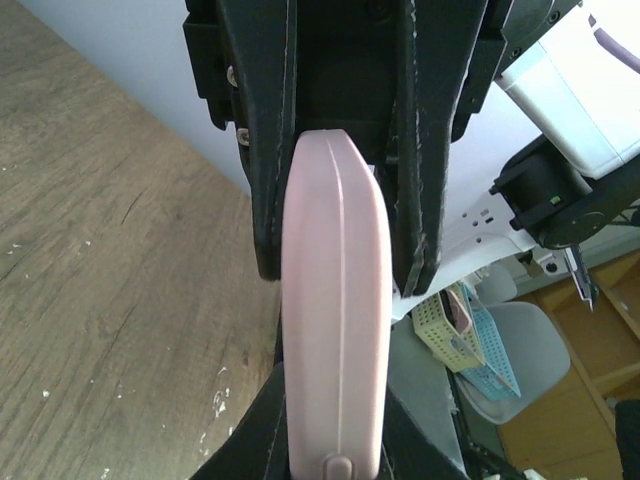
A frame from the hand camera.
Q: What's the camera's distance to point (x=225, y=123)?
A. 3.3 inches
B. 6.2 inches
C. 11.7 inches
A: B. 6.2 inches
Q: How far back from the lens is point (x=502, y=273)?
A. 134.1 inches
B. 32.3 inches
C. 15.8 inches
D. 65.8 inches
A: D. 65.8 inches
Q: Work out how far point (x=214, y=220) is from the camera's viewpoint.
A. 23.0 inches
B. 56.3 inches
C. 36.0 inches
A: A. 23.0 inches
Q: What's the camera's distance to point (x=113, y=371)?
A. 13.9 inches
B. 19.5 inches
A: A. 13.9 inches
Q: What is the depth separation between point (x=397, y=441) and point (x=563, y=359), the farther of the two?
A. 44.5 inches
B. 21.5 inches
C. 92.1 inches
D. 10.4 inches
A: A. 44.5 inches
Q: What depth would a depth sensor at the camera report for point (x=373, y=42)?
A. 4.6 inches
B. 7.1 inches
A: A. 4.6 inches
